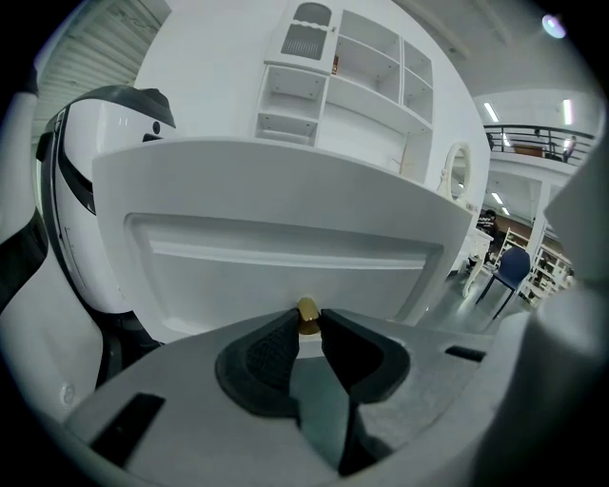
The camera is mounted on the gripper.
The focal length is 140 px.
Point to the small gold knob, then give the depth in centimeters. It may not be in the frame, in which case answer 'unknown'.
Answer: (307, 314), 10 cm
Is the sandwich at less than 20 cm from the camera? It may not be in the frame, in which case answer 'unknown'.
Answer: unknown
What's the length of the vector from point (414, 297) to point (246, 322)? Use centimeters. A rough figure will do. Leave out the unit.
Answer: 18
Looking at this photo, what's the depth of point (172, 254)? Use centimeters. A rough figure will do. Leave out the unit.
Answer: 9
